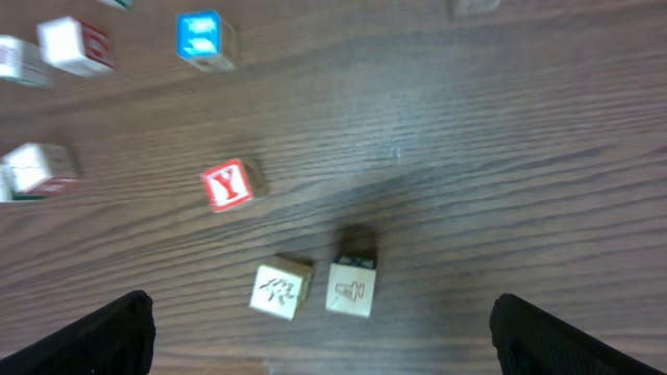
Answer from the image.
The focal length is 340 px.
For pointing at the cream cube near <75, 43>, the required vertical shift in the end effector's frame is up.
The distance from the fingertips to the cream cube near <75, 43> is 286 mm.
